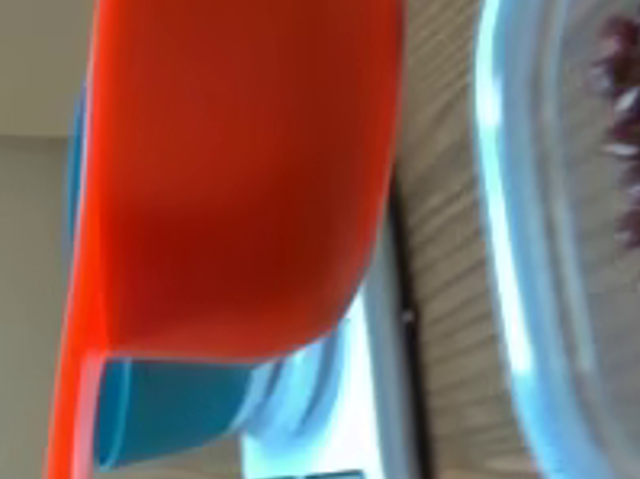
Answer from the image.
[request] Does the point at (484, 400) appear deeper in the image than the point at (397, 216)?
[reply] No.
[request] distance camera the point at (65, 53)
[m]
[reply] 0.931
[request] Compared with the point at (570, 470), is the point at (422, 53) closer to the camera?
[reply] No.
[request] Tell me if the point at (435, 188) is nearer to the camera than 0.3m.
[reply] No.
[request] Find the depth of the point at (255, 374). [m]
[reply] 0.394
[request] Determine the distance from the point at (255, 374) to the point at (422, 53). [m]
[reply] 0.131
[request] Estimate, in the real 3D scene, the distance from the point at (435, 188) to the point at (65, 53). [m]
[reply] 0.634
